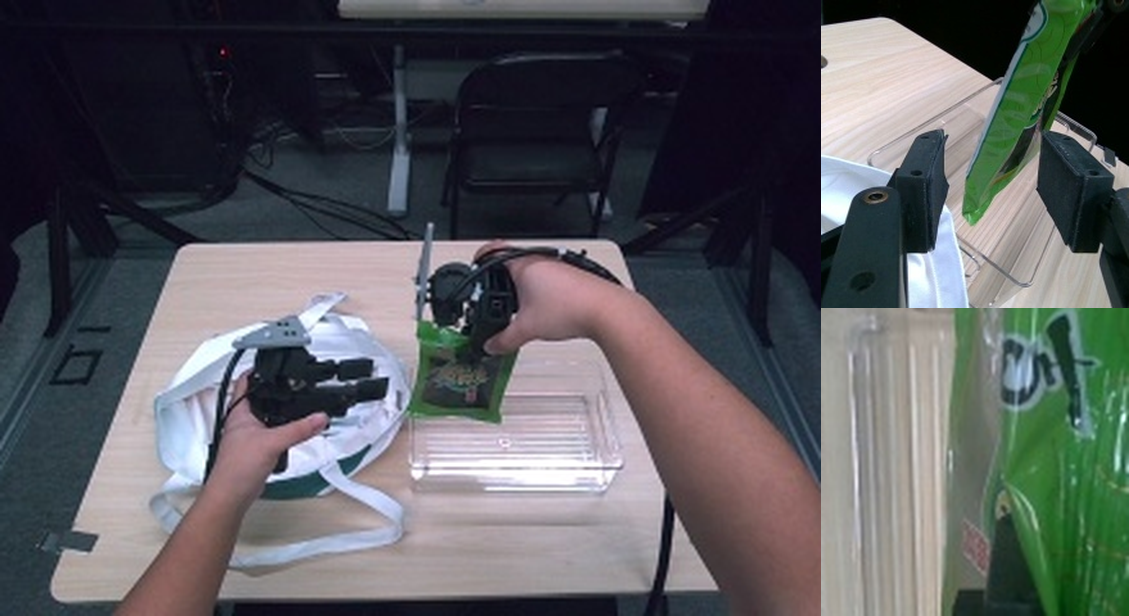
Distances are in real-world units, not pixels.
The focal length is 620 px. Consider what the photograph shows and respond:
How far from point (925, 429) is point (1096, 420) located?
228 millimetres

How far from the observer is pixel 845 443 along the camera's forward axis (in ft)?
0.97

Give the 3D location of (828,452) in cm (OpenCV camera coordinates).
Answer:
(-6.7, -0.4, 29.8)

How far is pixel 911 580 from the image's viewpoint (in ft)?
0.99

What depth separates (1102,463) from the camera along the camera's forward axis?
0.07 meters

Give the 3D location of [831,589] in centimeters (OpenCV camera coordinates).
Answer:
(-6.9, 6.2, 30.4)

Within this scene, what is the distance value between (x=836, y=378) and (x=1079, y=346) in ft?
0.78

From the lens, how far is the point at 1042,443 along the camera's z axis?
73 millimetres

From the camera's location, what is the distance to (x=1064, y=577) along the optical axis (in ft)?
0.25

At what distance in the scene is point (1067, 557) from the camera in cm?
7.5

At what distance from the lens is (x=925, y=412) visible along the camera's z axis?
0.29m

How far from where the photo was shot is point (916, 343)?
0.29 metres

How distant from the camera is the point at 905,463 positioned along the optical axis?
0.30m

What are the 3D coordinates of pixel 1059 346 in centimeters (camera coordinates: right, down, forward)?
(0.9, -1.3, 6.9)
